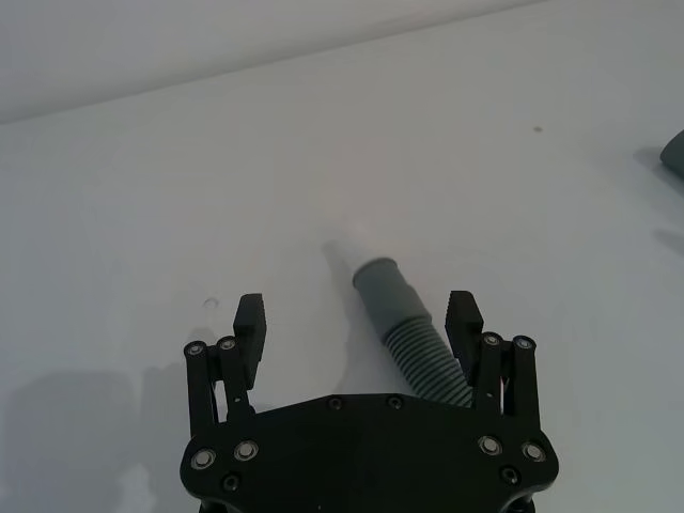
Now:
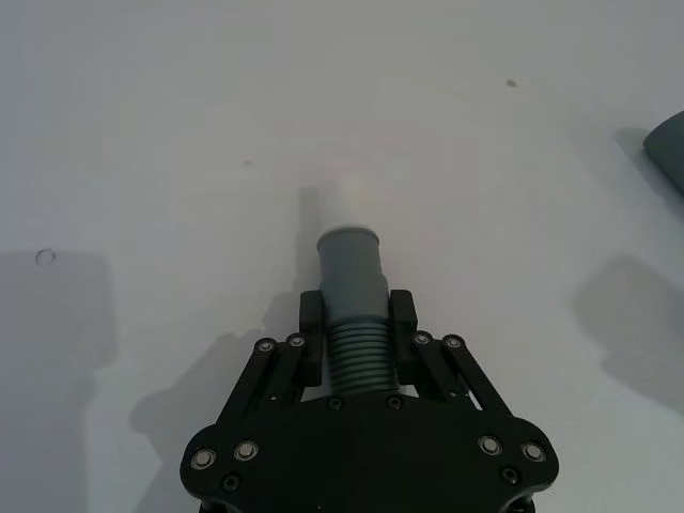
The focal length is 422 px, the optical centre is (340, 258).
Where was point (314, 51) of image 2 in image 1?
[375, 126]
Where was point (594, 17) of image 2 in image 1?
[585, 64]
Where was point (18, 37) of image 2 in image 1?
[175, 151]
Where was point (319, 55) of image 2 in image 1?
[379, 128]
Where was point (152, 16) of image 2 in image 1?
[257, 121]
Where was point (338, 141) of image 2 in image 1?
[407, 186]
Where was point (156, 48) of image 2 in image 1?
[265, 142]
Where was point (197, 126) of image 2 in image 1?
[304, 190]
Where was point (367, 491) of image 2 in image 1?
on the gripper
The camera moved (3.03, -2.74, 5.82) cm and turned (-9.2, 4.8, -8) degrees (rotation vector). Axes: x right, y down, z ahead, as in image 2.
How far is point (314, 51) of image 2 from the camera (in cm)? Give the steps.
Match in image 1: (375, 126)
Lens distortion: small
With the camera's turn undone = (375, 126) rotated by (9.2, -4.8, 8) degrees = (365, 52)
Parallax in x = 365 - 314 = 51 px
Pixels from centre = 365 - 340 = 25 px
Depth = (focal length * move right - pixels from centre * move ahead) / parallax = (422 * 3.03 - 25 * 5.82) / 51 = (1278.66 - 145.5) / 51 = 1133.16 / 51 = 22.2 cm
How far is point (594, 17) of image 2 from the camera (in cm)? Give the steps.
Match in image 1: (585, 64)
Lens distortion: small
With the camera's turn undone = (585, 64) rotated by (9.2, -4.8, 8) degrees = (588, 23)
Parallax in x = 588 - 594 = -6 px, too small to triangulate
Depth: about 29.5 cm
